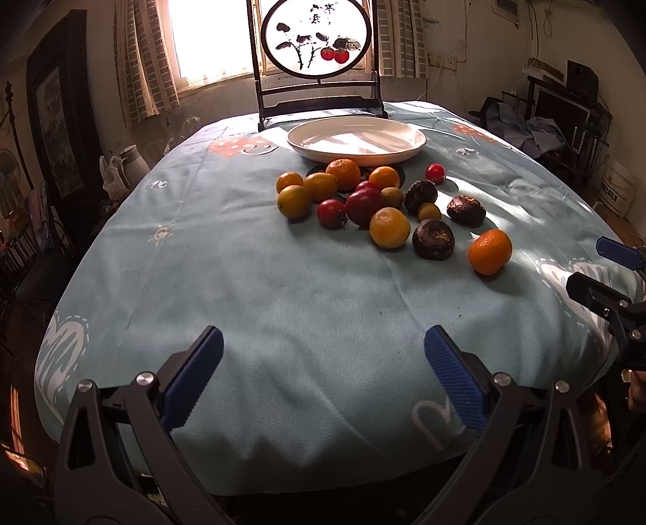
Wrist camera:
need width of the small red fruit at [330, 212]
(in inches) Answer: approx. 1.2 in
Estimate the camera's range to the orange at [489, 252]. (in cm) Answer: approx. 17.9 cm
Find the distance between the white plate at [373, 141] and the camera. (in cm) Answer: approx. 45.0 cm
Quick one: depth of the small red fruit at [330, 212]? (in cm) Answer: approx. 25.1 cm
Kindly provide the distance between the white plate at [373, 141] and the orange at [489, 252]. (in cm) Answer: approx. 35.5 cm
